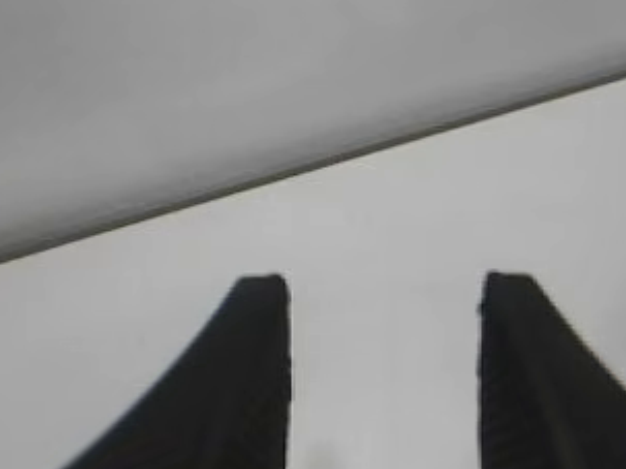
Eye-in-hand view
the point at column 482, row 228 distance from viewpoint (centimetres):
30.3
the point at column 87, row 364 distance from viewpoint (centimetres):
28.3
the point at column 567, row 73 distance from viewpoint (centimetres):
34.7
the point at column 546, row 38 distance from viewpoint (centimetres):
32.5
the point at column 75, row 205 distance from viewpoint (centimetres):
31.5
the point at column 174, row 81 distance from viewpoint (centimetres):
28.3
